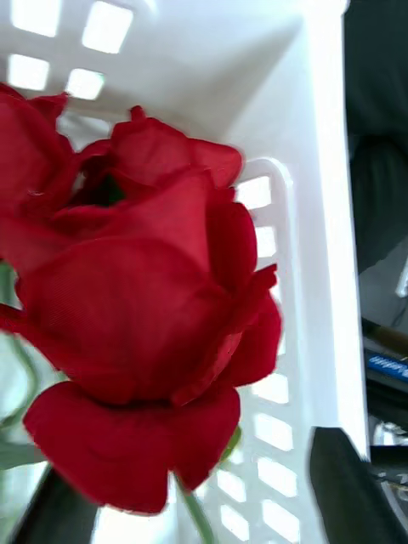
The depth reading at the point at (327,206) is 14.2 centimeters.
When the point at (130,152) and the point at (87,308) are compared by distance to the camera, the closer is the point at (87,308).
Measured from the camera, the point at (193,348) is 11.8 centimeters away.
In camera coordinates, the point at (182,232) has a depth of 11.9 centimeters.
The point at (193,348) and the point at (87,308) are 3.8 centimeters apart.
